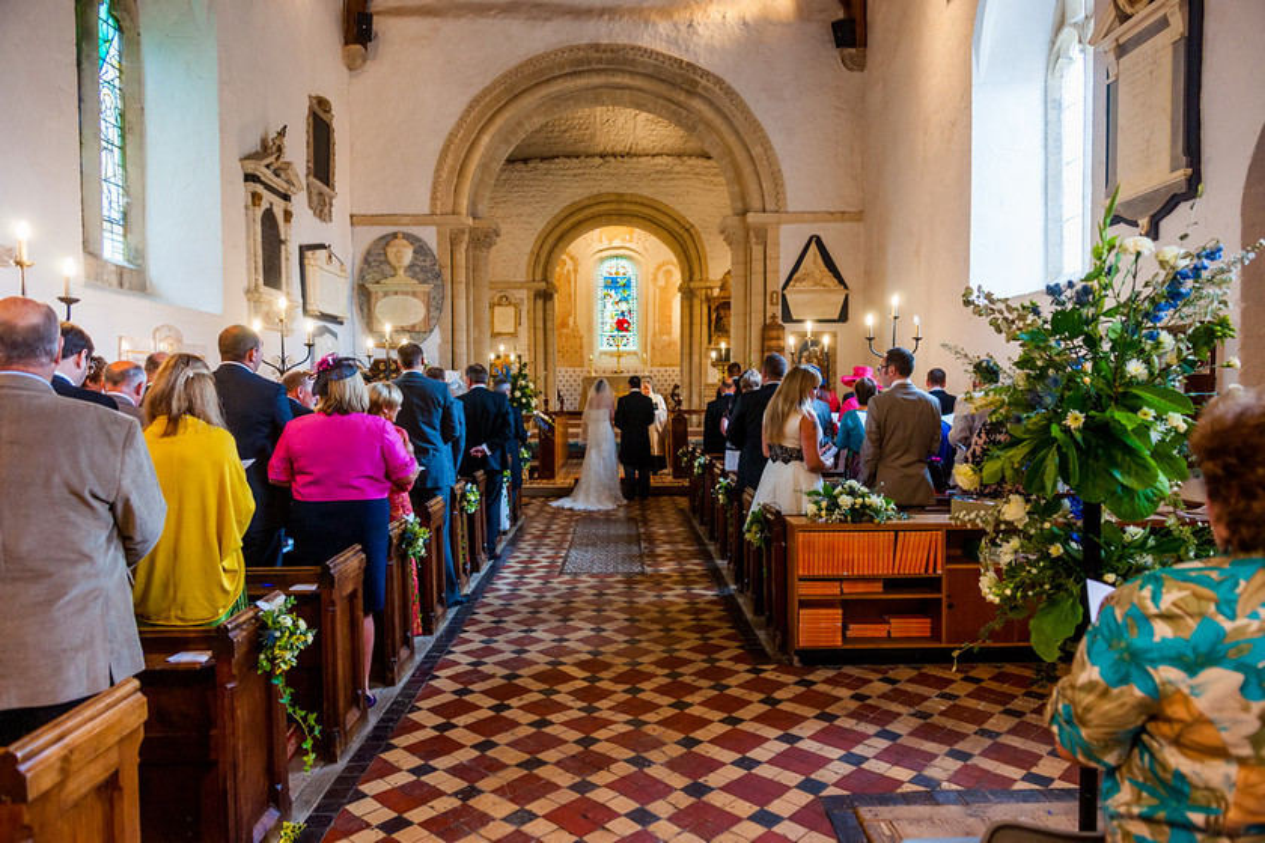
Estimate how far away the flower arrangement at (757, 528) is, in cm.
556.6
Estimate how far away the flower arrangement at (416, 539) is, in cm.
471.5
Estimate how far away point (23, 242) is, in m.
4.250
